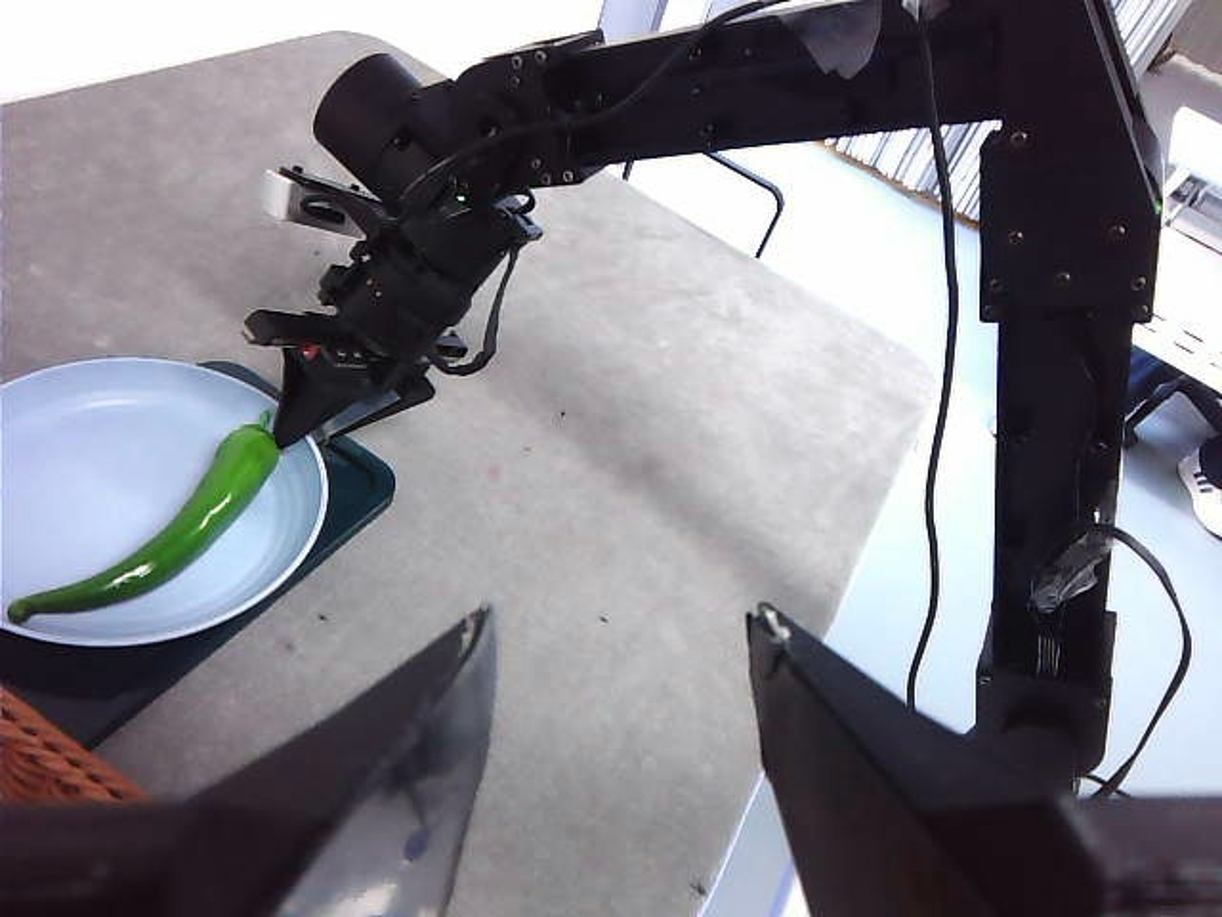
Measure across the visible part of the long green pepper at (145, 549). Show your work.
Actual span ≈ 14.1 cm
Endpoints: (65, 612), (275, 447)
Span in the image = √((275 - 65)² + (612 - 447)²) = 267 px
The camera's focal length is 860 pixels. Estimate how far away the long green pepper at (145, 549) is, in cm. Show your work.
Depth = focal length · actual span / span in the image = 860 · 14.1 / 267 = 45.4 cm
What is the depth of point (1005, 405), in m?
0.385
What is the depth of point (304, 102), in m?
0.872
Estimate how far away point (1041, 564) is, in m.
0.411
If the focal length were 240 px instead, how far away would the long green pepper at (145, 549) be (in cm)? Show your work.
Depth = focal length · actual span / span in the image = 240 · 14.1 / 267 = 12.7 cm
